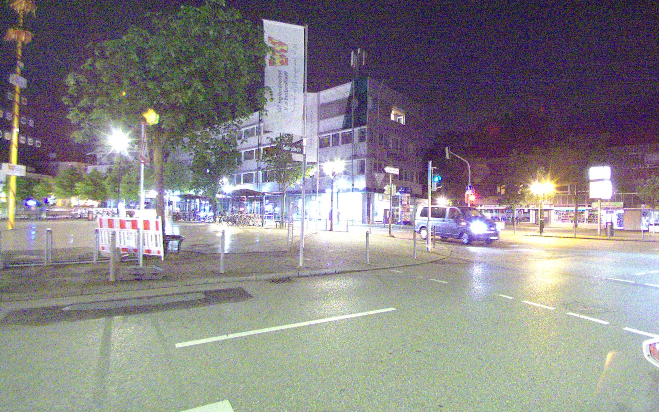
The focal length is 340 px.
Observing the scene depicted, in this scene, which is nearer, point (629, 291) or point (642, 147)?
point (629, 291)

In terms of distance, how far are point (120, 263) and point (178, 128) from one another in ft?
14.0

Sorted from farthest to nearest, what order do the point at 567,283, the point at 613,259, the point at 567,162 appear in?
the point at 567,162 → the point at 613,259 → the point at 567,283

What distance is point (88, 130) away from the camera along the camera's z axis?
27.6 feet

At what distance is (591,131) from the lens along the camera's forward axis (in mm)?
38065

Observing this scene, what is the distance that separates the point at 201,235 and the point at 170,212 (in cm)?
2490

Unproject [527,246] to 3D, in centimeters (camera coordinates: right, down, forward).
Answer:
(880, 166, 1521)

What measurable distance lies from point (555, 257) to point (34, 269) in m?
14.5

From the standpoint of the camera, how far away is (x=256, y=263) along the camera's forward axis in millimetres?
8385

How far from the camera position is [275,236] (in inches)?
627

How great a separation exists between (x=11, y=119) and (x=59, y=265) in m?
16.7

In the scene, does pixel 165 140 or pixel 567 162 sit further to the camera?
pixel 567 162

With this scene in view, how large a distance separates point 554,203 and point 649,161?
1102cm

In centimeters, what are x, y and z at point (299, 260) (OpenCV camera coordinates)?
(-80, 125, 843)

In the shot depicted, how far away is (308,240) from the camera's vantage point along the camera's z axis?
47.5ft

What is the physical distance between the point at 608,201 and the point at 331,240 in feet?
151

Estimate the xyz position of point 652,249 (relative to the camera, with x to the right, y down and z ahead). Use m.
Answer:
(14.15, 1.74, 14.90)

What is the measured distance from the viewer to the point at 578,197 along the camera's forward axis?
45400 mm

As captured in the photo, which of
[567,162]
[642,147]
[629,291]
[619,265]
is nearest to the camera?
[629,291]

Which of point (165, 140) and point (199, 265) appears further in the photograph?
point (165, 140)

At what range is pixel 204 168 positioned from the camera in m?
29.5

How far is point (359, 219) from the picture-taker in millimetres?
39863

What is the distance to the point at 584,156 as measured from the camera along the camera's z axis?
41544mm
